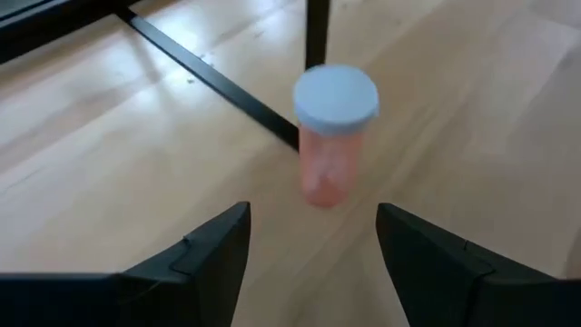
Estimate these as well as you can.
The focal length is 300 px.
Operator: which direction should the robot hand go, and how much, to face the pink bottle at column 331, row 136 straight on
Robot: Right: 2 millimeters, then up: 33 millimeters.
